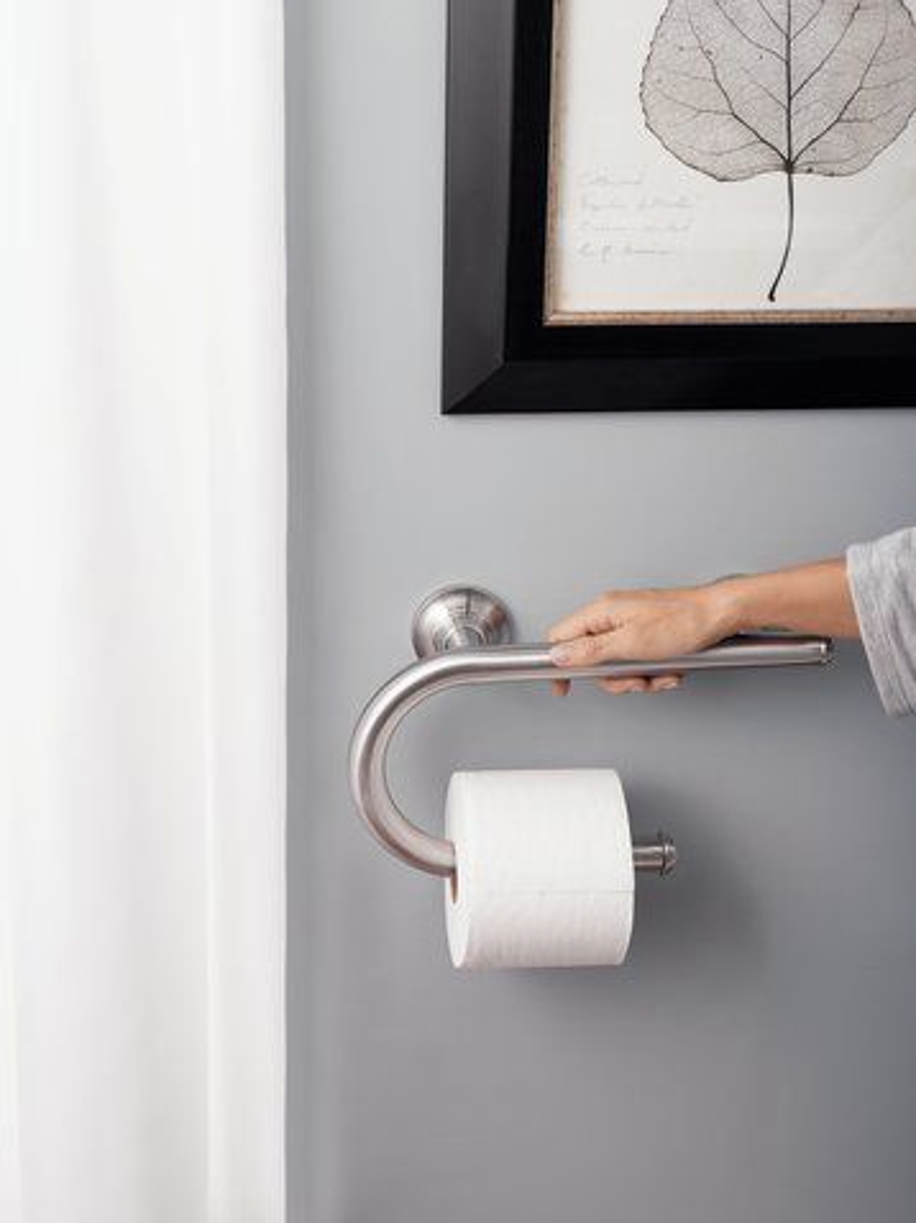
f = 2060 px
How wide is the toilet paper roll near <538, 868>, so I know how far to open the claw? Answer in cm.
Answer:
10.3 centimetres
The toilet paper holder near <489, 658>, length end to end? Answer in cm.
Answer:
28.8 centimetres
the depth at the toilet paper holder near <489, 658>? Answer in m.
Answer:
1.196 metres
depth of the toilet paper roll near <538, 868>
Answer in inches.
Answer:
47.6 inches
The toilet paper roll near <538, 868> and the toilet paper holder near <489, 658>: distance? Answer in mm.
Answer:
128 millimetres
